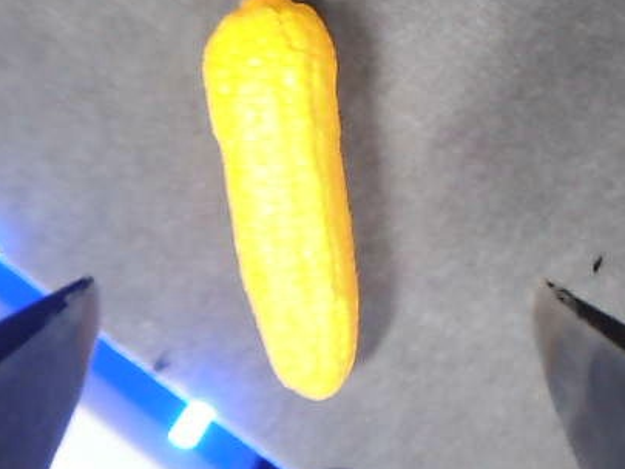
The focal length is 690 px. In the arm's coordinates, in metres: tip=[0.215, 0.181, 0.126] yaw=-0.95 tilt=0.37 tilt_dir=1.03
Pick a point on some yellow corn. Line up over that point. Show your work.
Yellow corn: at (270, 60)
Going straight down, the gripper lands at: (377, 225)
Offset right in the picture ≈ -0.032 m
Offset up in the picture ≈ 0.055 m
Picture right, in the arm's axes = (cos(yaw), sin(yaw)) = (cos(-0.95), sin(-0.95)) = (0.582, -0.813)
Picture up, in the arm's axes = (-sin(yaw), cos(yaw)) = (0.813, 0.582)
Move = offset right × picture right + offset up × picture up = -0.032 × (0.582, -0.813) + 0.055 × (0.813, 0.582) = (0.026, 0.058) m
Target = tip + move = (0.215, 0.181) + (0.026, 0.058) = (0.241, 0.239) m
Length of the move = √(0.026² + 0.058²) = 0.064 m
Lined up before the move (within 0.02 m)? 0.064 ≥ 0.02, so no
